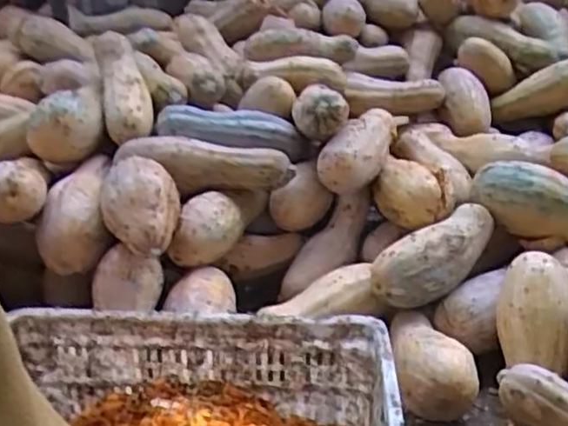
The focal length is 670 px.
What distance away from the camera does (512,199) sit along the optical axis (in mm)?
1195

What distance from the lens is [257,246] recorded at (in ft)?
4.244

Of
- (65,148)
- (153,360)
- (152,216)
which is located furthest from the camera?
(65,148)

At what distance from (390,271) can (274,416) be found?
342 mm

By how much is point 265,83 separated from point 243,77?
4.8 centimetres

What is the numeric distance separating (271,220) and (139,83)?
359mm

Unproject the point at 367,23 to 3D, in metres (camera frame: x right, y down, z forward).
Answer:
(0.188, -0.427, 1.507)

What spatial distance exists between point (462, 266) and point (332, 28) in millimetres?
627

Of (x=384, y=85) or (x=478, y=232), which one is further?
(x=384, y=85)

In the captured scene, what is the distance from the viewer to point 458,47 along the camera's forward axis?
1524mm

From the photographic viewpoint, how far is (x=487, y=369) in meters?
1.132

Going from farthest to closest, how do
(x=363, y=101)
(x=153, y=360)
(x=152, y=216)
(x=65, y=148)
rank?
(x=363, y=101)
(x=65, y=148)
(x=152, y=216)
(x=153, y=360)

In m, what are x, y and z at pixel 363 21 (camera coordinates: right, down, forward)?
(0.174, -0.421, 1.472)

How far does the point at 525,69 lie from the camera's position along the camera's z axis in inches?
58.82

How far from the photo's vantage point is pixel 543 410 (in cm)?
91.3

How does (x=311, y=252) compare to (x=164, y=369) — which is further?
(x=311, y=252)

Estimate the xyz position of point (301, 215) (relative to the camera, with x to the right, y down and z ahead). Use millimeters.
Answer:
(34, 4, 1303)

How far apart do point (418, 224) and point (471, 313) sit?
197 millimetres

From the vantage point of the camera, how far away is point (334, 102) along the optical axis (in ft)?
3.816

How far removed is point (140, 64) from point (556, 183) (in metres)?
0.785

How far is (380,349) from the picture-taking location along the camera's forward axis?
32.83 inches

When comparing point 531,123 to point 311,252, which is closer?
point 311,252

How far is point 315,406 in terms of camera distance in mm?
944
